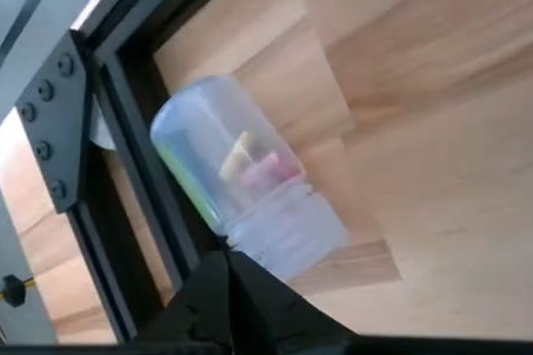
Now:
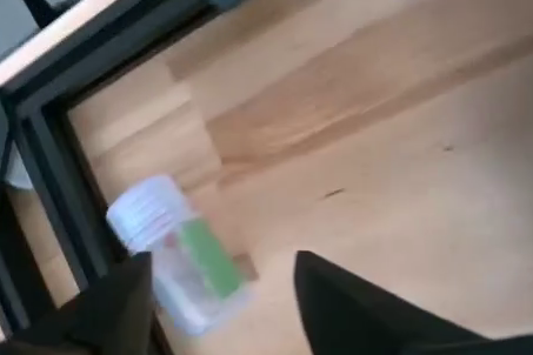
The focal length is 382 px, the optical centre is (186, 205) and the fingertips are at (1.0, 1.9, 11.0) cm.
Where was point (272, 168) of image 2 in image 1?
[430, 114]
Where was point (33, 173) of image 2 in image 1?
[115, 132]
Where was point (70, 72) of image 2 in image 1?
[138, 8]
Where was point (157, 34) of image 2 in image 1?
out of view
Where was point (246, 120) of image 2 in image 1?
[385, 40]
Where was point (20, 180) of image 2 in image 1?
[104, 140]
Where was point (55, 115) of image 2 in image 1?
[139, 60]
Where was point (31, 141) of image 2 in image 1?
[110, 94]
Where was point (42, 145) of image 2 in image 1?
[121, 98]
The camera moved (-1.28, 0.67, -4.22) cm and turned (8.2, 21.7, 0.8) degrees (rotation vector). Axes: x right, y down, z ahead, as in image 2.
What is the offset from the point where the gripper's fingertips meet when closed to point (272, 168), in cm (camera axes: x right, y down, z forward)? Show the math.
Same point in image 1: (430, 114)
Lens distortion: small, but there's too little parallax to triangulate reliably
Estimated depth ~ 15.8 cm
Right of the camera = (x - centre x) * depth / focal length = (272 - 186) * 15.8 / 382 = 3.6 cm
Down from the camera = (y - centre y) * depth / focal length = (168 - 205) * 15.8 / 382 = -1.5 cm
Offset = (right, down, depth) - fingertips = (3.6, -1.5, 15.8) - (1.0, 1.9, 11.0) = (2.6, -3.4, 4.8) cm
If I closed now, would that point be between the fingertips? no
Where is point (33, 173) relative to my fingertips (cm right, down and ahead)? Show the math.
Same point in image 1: (115, 132)
Lens distortion: small
Without the rotation = (115, 132) rotated by (-8.2, -21.7, -0.8) degrees = (-53, 183)
Parallax in x = -53 - 33 = -86 px
Pixels from centre = -53 - 186 = -239 px
Depth = (focal length * move right - pixels from centre * move ahead) / parallax = (382 * (-1.28) - (-239) * (-4.22)) / (-86) = (-488.96 - 1008.58) / (-86) = -1497.54 / (-86) = 17.4 cm
Right of the camera = (x - centre x) * depth / focal length = (33 - 186) * 17.4 / 382 = -7.0 cm
Down from the camera = (y - centre y) * depth / focal length = (173 - 205) * 17.4 / 382 = -1.5 cm
Offset = (right, down, depth) - fingertips = (-7.0, -1.5, 17.4) - (1.0, 1.9, 11.0) = (-8.0, -3.4, 6.4) cm
If I closed now, would that point be between the fingertips? no
